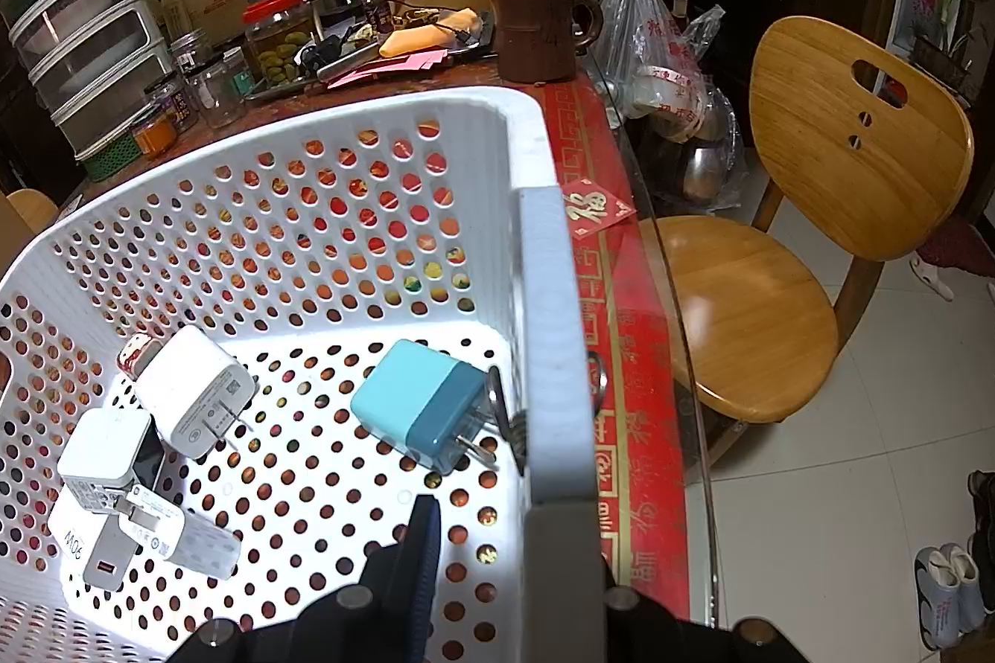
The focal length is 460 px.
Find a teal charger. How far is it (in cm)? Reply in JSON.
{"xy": [422, 399], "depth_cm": 18.5}
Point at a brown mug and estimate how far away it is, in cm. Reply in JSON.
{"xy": [538, 36], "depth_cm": 36.8}
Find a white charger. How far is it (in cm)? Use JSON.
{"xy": [195, 389], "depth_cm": 19.7}
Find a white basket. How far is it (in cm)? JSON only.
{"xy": [278, 238], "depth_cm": 19.5}
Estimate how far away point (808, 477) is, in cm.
88.9
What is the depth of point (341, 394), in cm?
22.7
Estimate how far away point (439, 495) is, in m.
0.198
